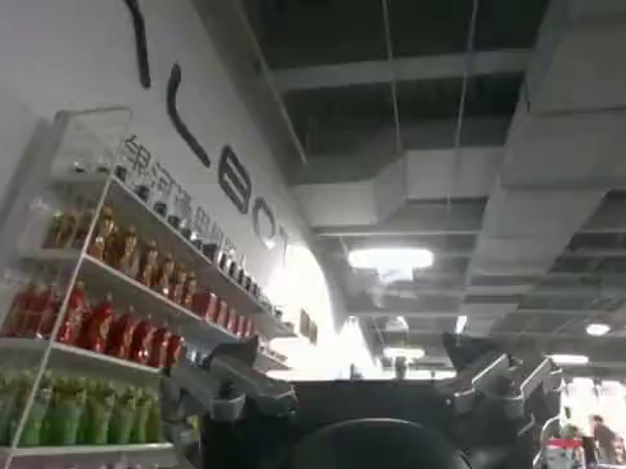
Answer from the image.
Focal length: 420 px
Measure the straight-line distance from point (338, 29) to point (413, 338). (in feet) 19.0 feet.
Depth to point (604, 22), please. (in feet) 7.8 feet.
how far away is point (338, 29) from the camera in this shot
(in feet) 13.0 feet.
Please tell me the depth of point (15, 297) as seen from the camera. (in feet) 4.8 feet.
